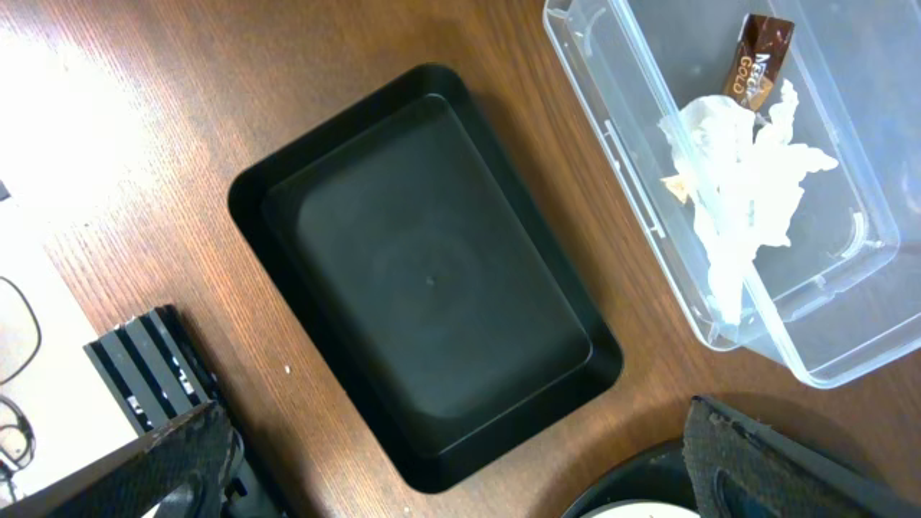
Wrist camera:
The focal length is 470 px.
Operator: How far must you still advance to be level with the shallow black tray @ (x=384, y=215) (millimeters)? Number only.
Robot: 270
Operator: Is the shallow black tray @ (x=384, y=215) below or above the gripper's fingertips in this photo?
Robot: above
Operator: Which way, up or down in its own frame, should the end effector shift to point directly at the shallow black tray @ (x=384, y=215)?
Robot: down
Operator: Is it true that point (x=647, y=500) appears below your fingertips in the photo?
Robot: yes
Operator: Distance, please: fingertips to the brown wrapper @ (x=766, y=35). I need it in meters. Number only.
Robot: 0.406
